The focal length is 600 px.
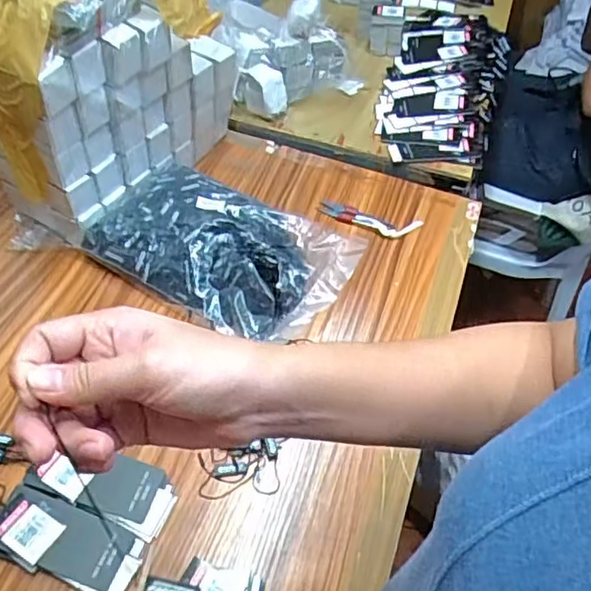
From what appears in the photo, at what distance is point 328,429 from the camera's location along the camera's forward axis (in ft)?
1.035

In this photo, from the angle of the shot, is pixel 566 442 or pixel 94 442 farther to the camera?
pixel 94 442

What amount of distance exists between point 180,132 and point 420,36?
1.683 ft

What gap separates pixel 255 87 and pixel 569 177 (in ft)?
2.535

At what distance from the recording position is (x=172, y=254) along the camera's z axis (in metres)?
0.652

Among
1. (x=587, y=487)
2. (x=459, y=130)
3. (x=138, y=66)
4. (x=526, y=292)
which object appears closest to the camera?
(x=587, y=487)

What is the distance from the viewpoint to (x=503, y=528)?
0.726 ft

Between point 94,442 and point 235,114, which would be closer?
point 94,442

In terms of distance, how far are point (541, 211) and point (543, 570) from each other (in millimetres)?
1198

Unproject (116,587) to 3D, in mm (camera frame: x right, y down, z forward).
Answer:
(-141, 231, 468)

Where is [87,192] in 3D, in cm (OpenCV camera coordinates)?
(-22.9, -11.4, 65.8)

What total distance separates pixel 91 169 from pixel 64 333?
1.372 feet

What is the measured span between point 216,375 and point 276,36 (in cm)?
73.8

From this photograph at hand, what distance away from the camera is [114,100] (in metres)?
0.620

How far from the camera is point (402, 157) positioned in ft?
2.729

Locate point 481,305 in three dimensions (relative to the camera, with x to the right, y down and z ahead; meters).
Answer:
(0.558, 0.029, 1.787)

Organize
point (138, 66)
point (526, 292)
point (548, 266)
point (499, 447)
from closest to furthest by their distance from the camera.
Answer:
1. point (499, 447)
2. point (138, 66)
3. point (548, 266)
4. point (526, 292)

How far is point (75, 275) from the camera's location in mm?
670

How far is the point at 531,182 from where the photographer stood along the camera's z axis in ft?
4.224

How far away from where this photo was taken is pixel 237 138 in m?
0.850

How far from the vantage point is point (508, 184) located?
1.295 m

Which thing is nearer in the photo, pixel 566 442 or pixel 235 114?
pixel 566 442

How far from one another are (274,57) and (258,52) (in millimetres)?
26
